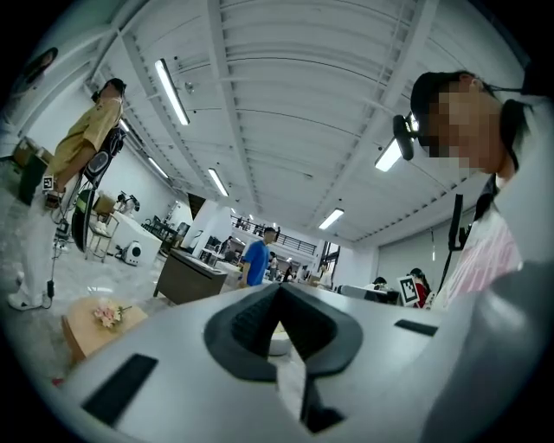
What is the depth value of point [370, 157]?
1.505 metres
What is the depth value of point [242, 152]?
2.180 metres
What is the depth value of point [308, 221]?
3.824 metres
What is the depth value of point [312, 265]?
4.030 metres
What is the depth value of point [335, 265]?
4.047 metres
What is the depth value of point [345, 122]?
1.237 metres
